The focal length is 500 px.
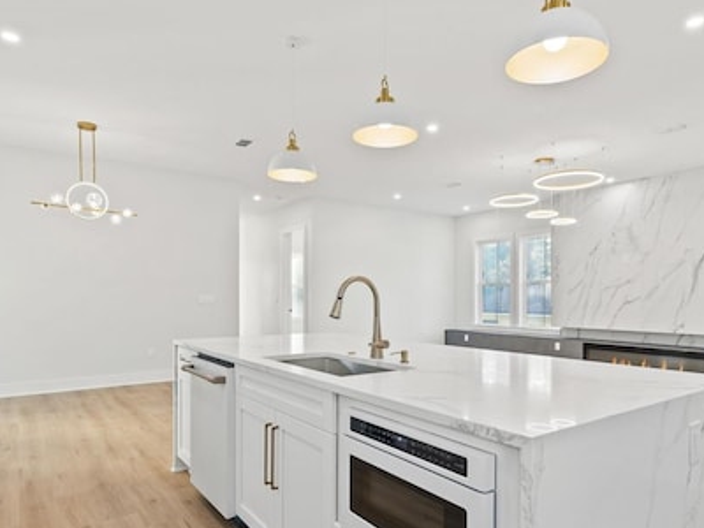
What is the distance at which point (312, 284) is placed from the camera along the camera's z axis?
329 inches

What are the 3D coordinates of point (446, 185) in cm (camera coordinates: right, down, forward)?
(143, -116, 758)

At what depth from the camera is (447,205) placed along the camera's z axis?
359 inches

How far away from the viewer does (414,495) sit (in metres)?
1.30

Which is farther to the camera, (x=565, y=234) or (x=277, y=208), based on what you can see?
(x=277, y=208)

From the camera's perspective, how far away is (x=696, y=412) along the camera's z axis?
1.45 metres

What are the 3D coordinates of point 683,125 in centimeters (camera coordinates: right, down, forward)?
(326, -134, 491)

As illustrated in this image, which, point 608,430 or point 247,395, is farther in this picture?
point 247,395

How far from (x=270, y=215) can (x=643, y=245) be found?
6.51 m

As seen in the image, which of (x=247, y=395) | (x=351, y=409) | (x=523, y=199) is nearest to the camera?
(x=351, y=409)

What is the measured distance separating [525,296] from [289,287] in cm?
431

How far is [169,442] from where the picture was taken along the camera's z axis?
3961mm

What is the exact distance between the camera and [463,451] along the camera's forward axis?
1.15 metres

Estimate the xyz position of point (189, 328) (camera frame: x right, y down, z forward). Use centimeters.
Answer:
(-230, 93, 704)

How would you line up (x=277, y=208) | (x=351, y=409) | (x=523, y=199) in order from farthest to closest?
(x=277, y=208), (x=523, y=199), (x=351, y=409)

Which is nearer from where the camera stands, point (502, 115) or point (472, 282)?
point (502, 115)

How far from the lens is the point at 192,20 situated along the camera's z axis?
127 inches

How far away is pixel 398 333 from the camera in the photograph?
9.38 metres

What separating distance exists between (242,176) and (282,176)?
4.08m

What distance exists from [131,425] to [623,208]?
6.97 m

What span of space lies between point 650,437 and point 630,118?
429cm

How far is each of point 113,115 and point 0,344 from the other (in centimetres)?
305

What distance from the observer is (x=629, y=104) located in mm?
4390
